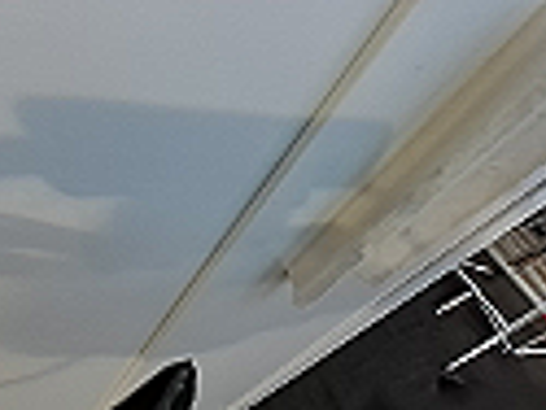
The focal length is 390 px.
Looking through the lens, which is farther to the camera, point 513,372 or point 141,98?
point 513,372

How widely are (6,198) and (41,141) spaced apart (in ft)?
0.093

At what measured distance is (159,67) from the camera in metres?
0.123

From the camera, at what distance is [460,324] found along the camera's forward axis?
6.366 feet

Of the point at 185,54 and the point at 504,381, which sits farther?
the point at 504,381

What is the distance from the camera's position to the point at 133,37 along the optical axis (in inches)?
4.36

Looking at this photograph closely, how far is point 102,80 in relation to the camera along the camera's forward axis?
116mm

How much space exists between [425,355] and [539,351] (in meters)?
0.866

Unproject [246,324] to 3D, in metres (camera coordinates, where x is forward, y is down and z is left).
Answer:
(0.394, 0.122, 0.027)

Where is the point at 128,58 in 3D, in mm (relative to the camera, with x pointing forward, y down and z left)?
(115, -44, 43)

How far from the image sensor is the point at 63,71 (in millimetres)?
108

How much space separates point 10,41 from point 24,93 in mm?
16

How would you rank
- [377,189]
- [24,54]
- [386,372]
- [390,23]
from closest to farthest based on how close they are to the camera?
[24,54] → [390,23] → [377,189] → [386,372]

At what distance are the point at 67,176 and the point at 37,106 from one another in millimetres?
32

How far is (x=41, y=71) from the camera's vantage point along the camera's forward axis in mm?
105

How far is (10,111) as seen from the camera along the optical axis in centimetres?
10.8

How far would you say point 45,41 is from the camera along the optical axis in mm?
99

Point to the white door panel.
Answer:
(155, 163)
